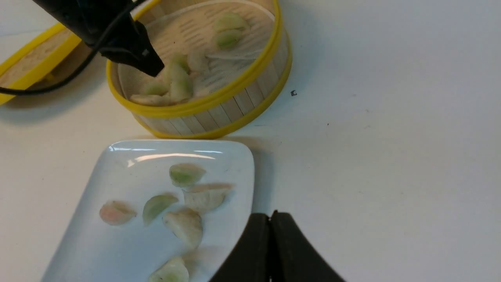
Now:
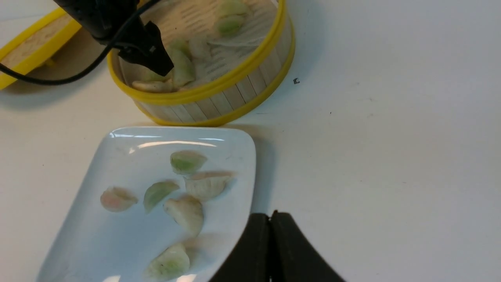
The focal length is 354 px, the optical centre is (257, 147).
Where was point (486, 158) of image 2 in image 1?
[483, 167]
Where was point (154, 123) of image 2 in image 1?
[153, 136]
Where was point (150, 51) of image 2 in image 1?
moved
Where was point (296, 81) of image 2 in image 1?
[293, 93]
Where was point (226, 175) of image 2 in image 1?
[225, 188]
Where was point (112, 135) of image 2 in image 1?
[112, 149]
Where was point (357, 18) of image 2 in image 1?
[353, 30]
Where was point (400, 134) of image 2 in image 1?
[397, 145]
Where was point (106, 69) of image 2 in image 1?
[105, 83]
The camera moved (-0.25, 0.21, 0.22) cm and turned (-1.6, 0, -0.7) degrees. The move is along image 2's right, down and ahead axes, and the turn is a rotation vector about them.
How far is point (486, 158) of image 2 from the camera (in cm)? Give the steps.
Same point in image 1: (483, 167)
Lens distortion: small
Without the rotation = (483, 167) rotated by (1.6, 0, 0.7) degrees = (483, 160)
Disparity in x = 483 - 486 = -3 px, too small to triangulate
Estimated depth ≈ 35.1 cm
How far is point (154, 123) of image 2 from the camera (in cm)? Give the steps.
Same point in image 1: (153, 136)
Lens distortion: small
Without the rotation = (153, 136) rotated by (1.6, 0, 0.7) degrees = (153, 125)
Disparity in y = 125 - 123 = 2 px, too small to triangulate
Estimated depth ≈ 49.8 cm
